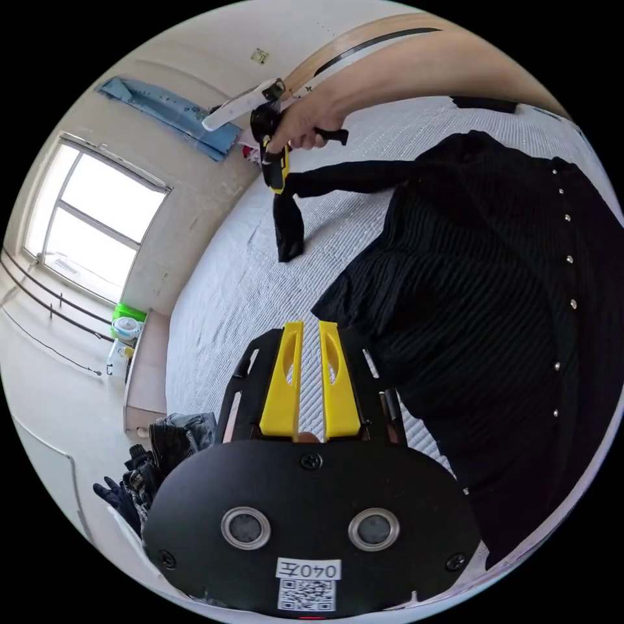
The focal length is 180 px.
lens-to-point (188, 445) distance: 30.8 centimeters
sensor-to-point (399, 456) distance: 4.5 centimeters
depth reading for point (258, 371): 8.4 centimeters
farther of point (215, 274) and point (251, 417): Point (215, 274)
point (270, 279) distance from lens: 43.0 centimeters
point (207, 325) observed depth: 63.4 centimeters
